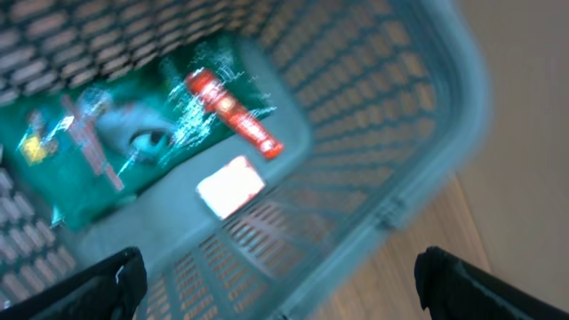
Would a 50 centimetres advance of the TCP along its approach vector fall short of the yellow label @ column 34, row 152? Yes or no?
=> No
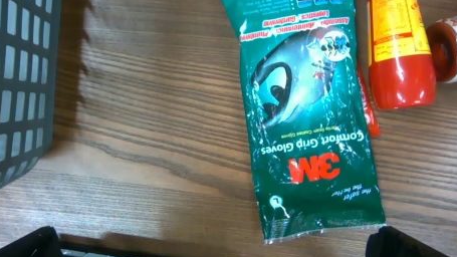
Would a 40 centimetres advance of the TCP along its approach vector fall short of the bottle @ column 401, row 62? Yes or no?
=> No
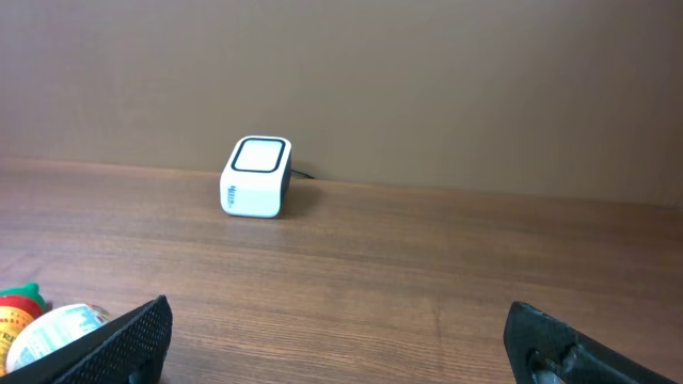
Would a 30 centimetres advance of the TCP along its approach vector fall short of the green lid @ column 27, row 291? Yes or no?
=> No
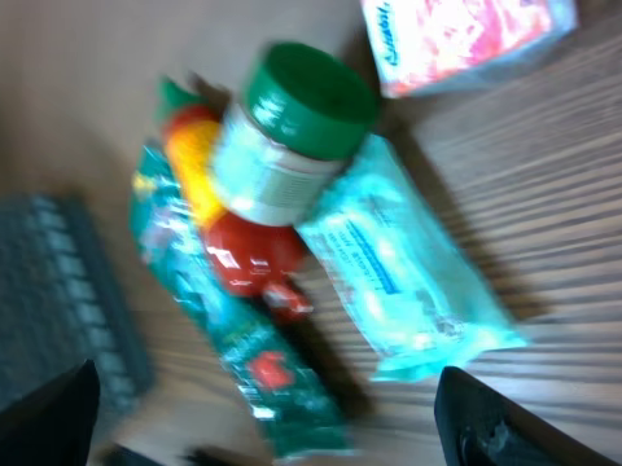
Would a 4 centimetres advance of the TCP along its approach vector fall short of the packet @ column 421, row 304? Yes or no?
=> Yes
